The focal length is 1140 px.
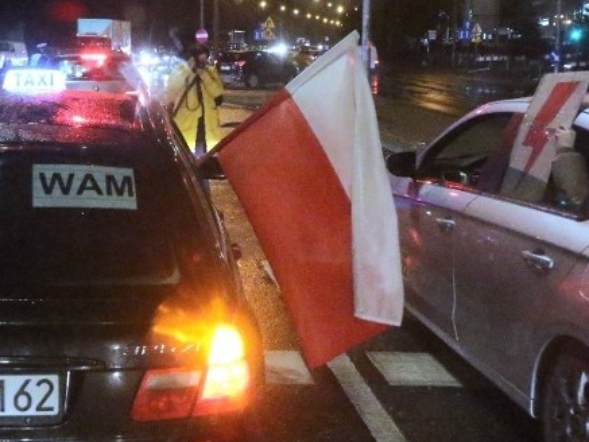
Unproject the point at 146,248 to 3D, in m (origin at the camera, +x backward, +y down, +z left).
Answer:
(-3.49, 0.09, 0.46)

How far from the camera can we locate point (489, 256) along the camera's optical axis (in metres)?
5.27

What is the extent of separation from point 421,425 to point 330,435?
49 centimetres

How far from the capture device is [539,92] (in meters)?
5.69

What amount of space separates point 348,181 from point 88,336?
4.86 feet

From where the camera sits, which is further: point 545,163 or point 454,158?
point 454,158

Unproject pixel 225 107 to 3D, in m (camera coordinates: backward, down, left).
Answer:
(-30.89, -3.09, 1.86)

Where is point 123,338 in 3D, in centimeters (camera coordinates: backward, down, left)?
(-306, 32, 46)

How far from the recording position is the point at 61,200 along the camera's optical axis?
141 inches

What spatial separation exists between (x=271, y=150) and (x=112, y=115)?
2.03 feet

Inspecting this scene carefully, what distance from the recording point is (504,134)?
19.2ft

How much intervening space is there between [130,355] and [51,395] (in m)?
0.24

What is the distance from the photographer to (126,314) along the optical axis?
312cm

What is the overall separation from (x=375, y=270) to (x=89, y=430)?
143 centimetres

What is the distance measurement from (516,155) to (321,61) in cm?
163

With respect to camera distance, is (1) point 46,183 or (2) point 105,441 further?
(1) point 46,183

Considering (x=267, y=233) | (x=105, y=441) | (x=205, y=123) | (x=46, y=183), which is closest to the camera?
(x=105, y=441)

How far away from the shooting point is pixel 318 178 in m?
4.27

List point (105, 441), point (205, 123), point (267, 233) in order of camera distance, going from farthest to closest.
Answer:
point (205, 123) > point (267, 233) > point (105, 441)

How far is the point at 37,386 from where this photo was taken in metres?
3.02

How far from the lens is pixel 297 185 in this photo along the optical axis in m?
4.30

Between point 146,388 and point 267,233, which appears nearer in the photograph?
point 146,388

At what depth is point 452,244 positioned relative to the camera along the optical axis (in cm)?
577
